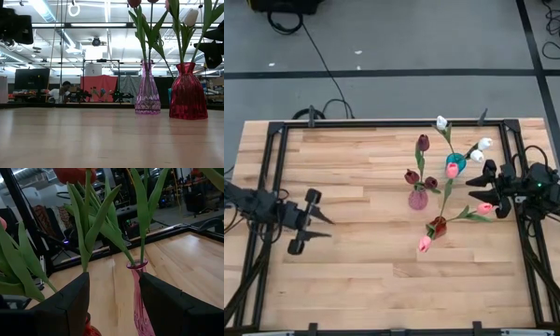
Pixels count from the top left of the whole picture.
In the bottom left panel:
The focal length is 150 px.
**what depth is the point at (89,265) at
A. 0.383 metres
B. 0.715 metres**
B

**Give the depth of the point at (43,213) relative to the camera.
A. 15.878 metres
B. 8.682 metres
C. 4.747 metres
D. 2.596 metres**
C

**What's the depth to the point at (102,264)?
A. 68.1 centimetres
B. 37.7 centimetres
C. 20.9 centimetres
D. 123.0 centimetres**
A

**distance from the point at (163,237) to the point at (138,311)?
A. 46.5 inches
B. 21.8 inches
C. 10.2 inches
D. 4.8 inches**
B

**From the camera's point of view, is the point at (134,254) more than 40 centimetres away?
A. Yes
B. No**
A

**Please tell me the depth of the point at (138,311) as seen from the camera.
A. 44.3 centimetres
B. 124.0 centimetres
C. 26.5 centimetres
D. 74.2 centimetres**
C

